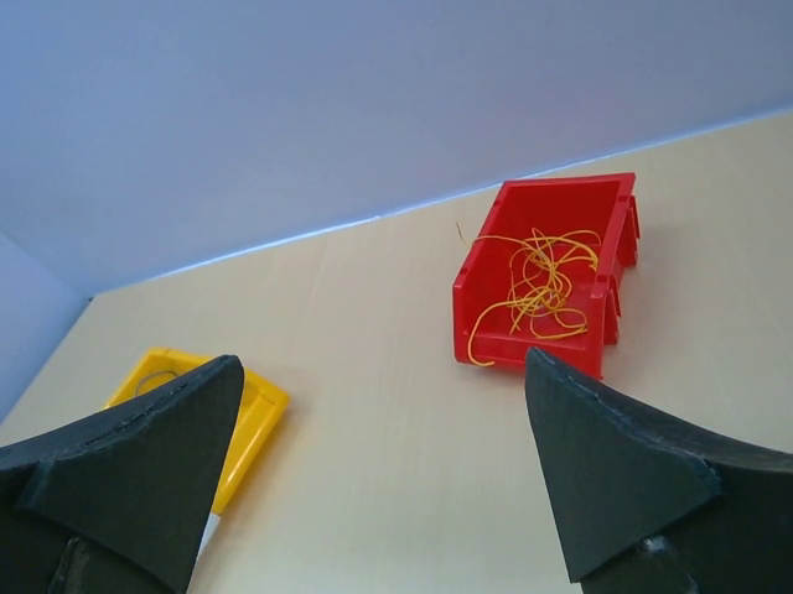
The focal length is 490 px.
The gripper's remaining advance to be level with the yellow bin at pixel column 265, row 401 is 143mm.
